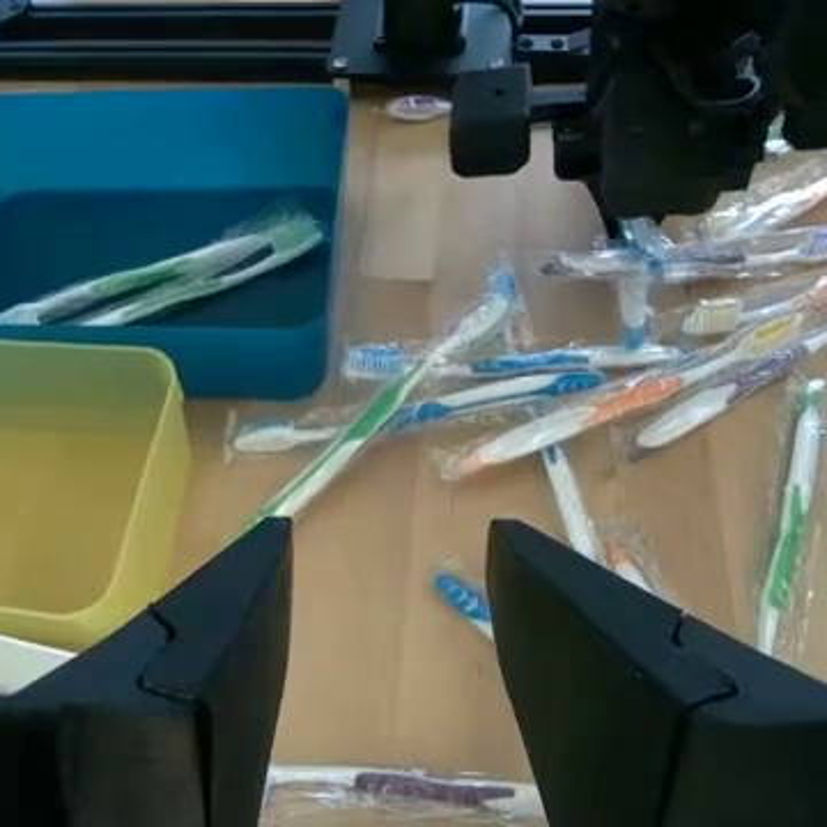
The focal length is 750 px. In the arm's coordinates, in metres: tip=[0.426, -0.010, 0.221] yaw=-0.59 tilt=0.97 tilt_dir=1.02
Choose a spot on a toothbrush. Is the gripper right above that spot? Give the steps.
Toothbrush: at (768, 336)
Spot straight below the gripper: (383, 797)
Gap right in the picture ≈ 0.209 m
Gap up in the picture ≈ 0.209 m
Picture right, in the arm's axes = (cos(yaw), sin(yaw)) = (cos(-0.59), sin(-0.59)) = (0.831, -0.556)
Picture up, in the arm's axes = (-sin(yaw), cos(yaw)) = (0.556, 0.831)
Move = gap right × picture right + gap up × picture up = 0.209 × (0.831, -0.556) + 0.209 × (0.556, 0.831) = (0.290, 0.057) m
Target = tip + move = (0.426, -0.010) + (0.290, 0.057) = (0.716, 0.047) m
Length of the move = √(0.290² + 0.057²) = 0.296 m
Lined up (within 0.02 m)? 0.296 ≥ 0.02, so no
